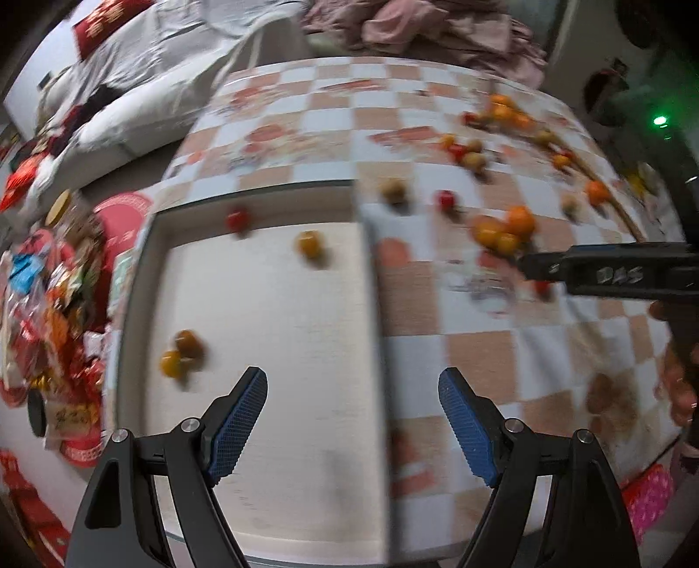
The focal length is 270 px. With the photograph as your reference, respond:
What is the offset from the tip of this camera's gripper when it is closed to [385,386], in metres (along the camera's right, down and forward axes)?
(0.024, 0.030, 0.058)

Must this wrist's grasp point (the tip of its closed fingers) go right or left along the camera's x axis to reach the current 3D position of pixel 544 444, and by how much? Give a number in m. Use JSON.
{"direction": "right", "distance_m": 0.062}

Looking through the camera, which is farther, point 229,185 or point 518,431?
point 229,185

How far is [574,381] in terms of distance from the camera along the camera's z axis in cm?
17.9

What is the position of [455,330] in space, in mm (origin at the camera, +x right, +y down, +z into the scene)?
(82, 25, 202)

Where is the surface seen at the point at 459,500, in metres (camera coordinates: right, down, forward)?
(0.081, 0.153, 0.149)

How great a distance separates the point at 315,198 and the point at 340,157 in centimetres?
8.3

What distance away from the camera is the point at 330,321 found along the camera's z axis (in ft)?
0.659

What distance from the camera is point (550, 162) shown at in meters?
0.282

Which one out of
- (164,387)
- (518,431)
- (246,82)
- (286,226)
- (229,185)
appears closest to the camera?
(518,431)

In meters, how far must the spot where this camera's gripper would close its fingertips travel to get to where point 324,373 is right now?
0.062

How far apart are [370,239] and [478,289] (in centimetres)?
10.4

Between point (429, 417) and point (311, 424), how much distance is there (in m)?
0.085

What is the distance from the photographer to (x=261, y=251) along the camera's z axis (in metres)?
0.227

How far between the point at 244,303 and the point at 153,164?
157.7 centimetres

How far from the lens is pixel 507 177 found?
26.4 cm

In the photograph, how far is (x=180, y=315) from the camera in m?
0.205

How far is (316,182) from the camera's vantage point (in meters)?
0.217

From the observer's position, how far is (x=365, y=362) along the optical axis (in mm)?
189

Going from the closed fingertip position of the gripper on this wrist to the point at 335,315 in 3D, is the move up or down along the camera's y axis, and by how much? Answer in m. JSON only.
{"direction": "up", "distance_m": 0.022}

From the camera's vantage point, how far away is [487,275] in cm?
21.9

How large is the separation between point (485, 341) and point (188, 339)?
234 millimetres

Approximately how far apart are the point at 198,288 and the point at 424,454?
232mm

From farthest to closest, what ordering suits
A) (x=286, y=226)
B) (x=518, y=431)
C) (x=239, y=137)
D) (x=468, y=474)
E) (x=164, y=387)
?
1. (x=239, y=137)
2. (x=286, y=226)
3. (x=164, y=387)
4. (x=468, y=474)
5. (x=518, y=431)

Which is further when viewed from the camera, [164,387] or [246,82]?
[246,82]

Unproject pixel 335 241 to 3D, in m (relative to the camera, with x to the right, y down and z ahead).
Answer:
(-0.014, -0.049, 0.229)

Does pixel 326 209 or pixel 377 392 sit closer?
pixel 377 392
